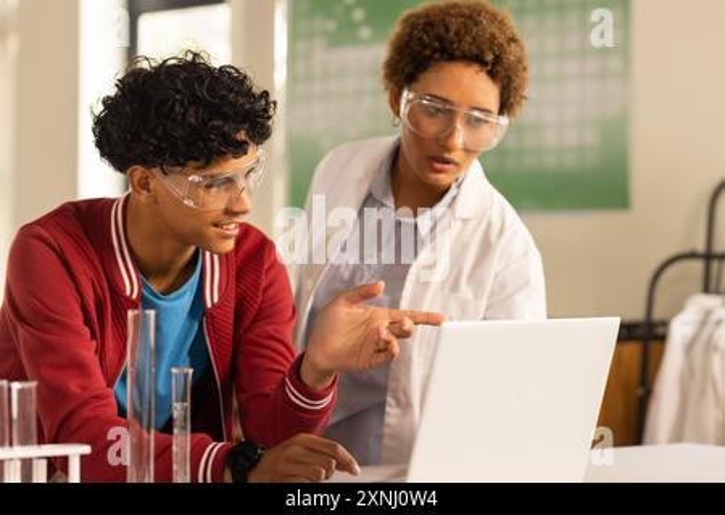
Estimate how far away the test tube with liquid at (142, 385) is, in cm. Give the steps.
Edges: (141, 308), (140, 482)
True size ≈ 16.1 cm
Size in the image = √((141 − 140)² + (482 − 308)²) = 174 px
Focal length ≈ 1990 px
Depth = focal length × true size ÷ size in the image = 1990 × 16.1 ÷ 174 = 184.1 cm
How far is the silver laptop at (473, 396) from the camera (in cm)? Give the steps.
Edges: (333, 478), (585, 478)
True size ≈ 24.0 cm
Size in the image = 585 − 333 = 252 px
Depth = focal length × true size ÷ size in the image = 1990 × 24.0 ÷ 252 = 189.5 cm
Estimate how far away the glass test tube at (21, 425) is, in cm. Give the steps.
Edges: (23, 381), (25, 482)
True size ≈ 9.1 cm
Size in the image = √((25 − 23)² + (482 − 381)²) = 101 px
Depth = focal length × true size ÷ size in the image = 1990 × 9.1 ÷ 101 = 179.3 cm
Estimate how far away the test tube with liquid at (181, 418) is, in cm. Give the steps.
Edges: (181, 367), (181, 482)
True size ≈ 10.8 cm
Size in the image = 482 − 367 = 115 px
Depth = focal length × true size ÷ size in the image = 1990 × 10.8 ÷ 115 = 186.9 cm
